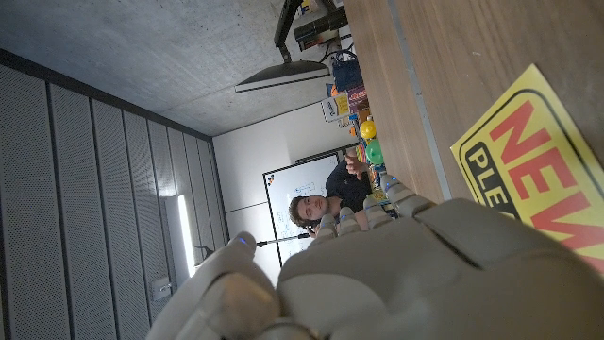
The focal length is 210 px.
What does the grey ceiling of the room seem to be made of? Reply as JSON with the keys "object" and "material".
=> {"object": "ceiling", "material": "concrete"}
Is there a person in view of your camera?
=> Yes, a person with dark hair is in view.
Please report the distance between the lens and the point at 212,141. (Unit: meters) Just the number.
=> 2.55
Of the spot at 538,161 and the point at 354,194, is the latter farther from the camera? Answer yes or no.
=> Yes
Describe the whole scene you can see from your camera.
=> The view is turned on its side and shows an indoor room, with a robotic hand in the foreground beside a wooden surface. A yellow sign with red and black print lies on that surface, near a monitor and a cluster of colourful items. In the background, a dark-haired person in a dark top is in front of a whiteboard.
